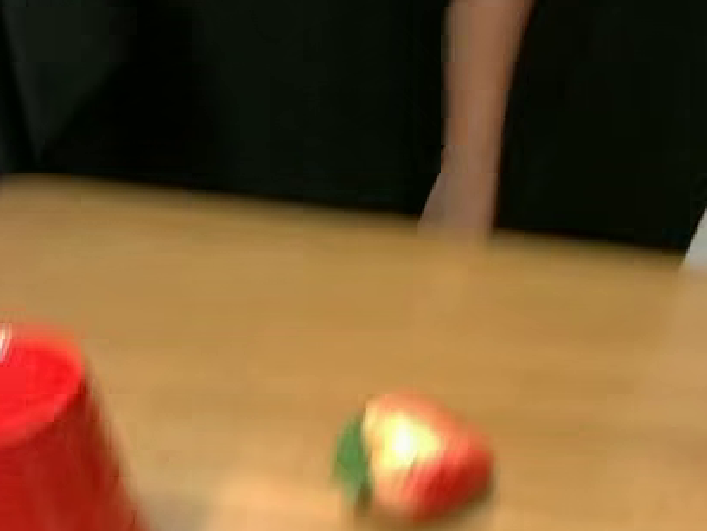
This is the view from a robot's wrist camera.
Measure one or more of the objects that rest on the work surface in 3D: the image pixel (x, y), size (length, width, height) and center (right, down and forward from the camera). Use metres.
1. red strawberry: [407, 457], [0.068, 0.050, 0.050], [0.028, 0.100, 0.317] m

